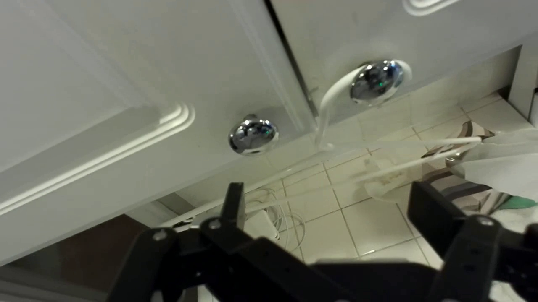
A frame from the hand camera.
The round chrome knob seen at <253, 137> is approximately 2.9 cm in width.
